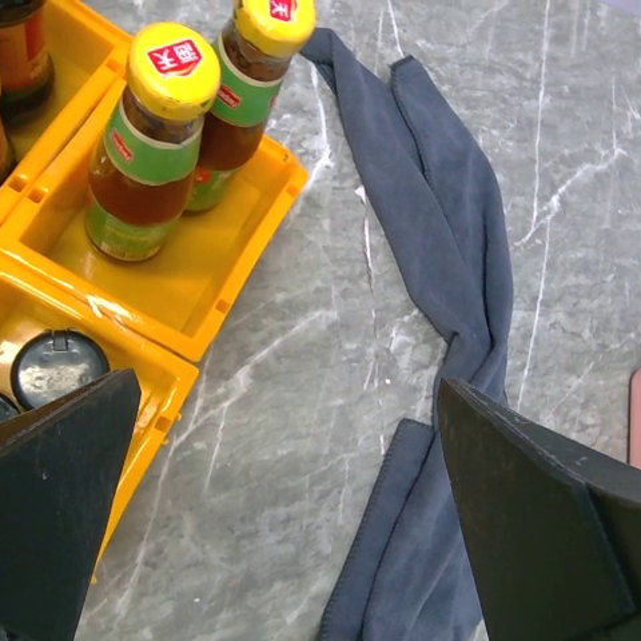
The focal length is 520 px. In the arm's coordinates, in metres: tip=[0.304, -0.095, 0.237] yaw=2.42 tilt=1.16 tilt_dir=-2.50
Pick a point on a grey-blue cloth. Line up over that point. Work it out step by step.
Grey-blue cloth: at (406, 588)
Spot straight below the gripper: (183, 412)
Error right in the picture ≈ 0.184 m
Error up in the picture ≈ -0.118 m
Picture right, in the arm's axes = (cos(yaw), sin(yaw)) = (cos(2.42), sin(2.42)) = (-0.751, 0.661)
Picture up, in the arm's axes = (-sin(yaw), cos(yaw)) = (-0.661, -0.751)
Move = error right * picture right + error up * picture up = 0.184 * (-0.751, 0.661) + (-0.118) * (-0.661, -0.751) = (-0.060, 0.210) m
Goal = tip + move = (0.304, -0.095) + (-0.060, 0.210) = (0.244, 0.115) m
Distance to move = sqrt((-0.060)^2 + 0.210^2) = 0.218 m
Lined up to begin with (within 0.02 m)? 0.218 >= 0.02, so no
